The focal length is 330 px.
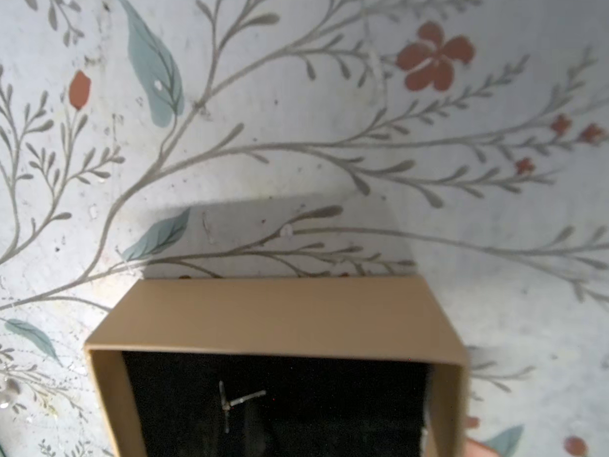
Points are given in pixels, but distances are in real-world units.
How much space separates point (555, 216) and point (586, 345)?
0.037m

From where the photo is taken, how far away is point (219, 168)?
0.092m

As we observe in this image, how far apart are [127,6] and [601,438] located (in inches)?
6.92

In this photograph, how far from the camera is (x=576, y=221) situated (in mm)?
97

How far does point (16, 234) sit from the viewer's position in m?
0.099

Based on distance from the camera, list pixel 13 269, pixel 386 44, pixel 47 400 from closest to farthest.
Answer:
1. pixel 386 44
2. pixel 13 269
3. pixel 47 400

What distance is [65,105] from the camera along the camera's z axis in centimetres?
8.5

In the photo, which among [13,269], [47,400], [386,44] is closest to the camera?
[386,44]

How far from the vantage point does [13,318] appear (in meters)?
0.111

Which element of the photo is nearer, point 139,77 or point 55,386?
point 139,77

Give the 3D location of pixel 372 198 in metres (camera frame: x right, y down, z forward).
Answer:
(0.017, -0.008, 0.095)

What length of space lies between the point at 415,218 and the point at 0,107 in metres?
0.126

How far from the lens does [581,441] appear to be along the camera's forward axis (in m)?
0.119

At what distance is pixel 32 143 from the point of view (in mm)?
89

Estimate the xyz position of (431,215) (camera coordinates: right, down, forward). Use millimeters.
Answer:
(32, -3, 96)

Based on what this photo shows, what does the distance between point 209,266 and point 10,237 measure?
2.91 inches

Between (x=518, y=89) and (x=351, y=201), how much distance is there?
0.042 m

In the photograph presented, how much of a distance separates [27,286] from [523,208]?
0.158 metres

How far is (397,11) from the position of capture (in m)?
0.081

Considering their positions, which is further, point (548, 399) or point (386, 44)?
point (548, 399)

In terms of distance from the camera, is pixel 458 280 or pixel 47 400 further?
pixel 47 400

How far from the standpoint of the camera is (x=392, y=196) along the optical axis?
9.5cm

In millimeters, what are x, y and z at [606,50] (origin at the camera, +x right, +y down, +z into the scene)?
(61, -35, 84)
